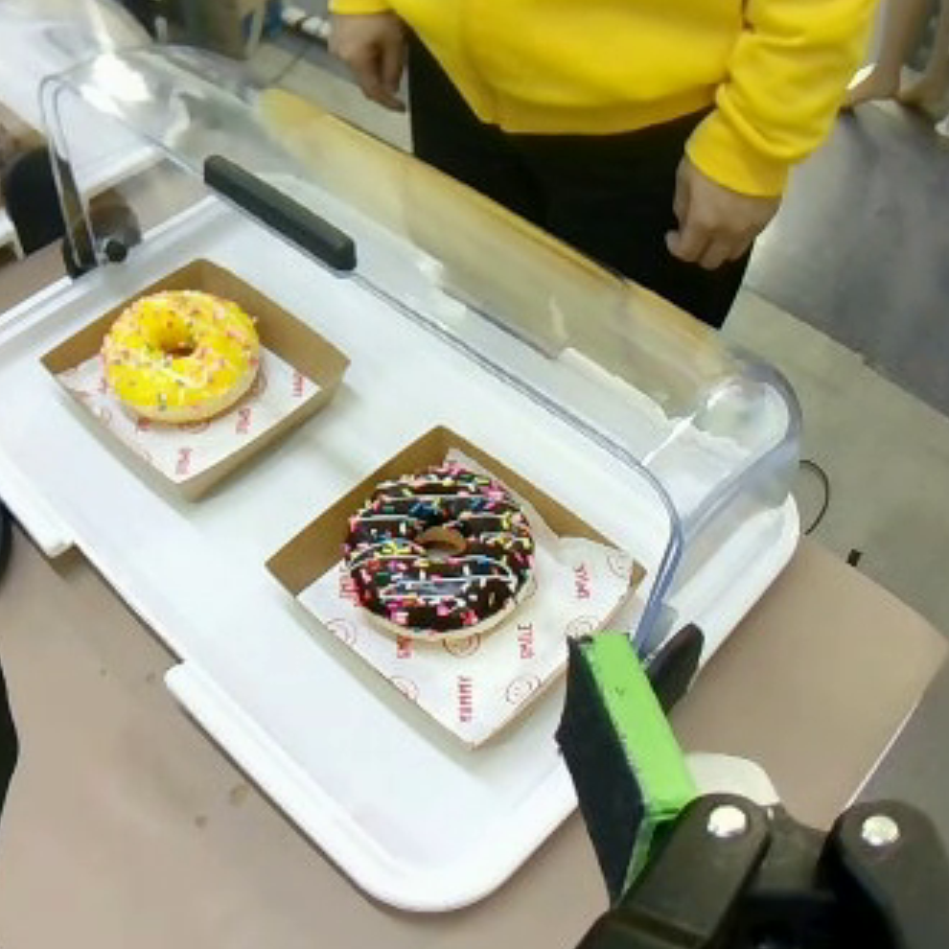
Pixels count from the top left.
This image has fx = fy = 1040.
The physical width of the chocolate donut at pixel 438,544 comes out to 4 in.
